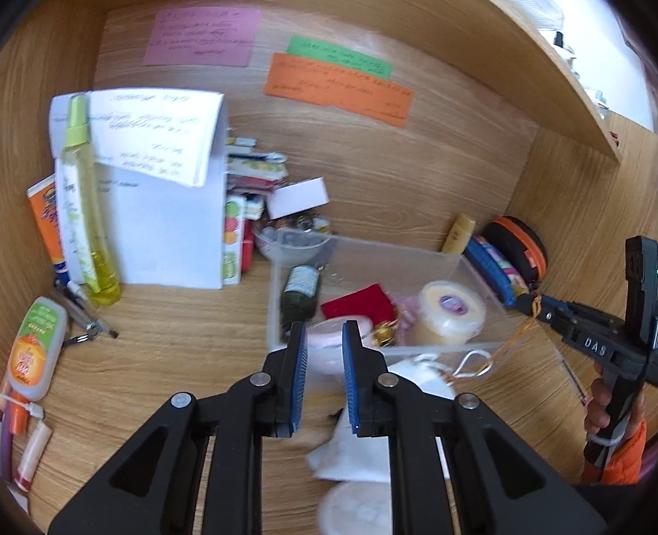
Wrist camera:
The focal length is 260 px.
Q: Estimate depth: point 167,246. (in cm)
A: About 24.2 centimetres
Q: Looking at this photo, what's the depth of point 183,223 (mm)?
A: About 233 millimetres
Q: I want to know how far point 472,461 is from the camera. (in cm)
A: About 4.4 centimetres
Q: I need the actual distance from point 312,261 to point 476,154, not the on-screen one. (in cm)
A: About 36.1 centimetres
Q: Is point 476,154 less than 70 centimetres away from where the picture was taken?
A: Yes
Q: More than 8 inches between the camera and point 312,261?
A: Yes
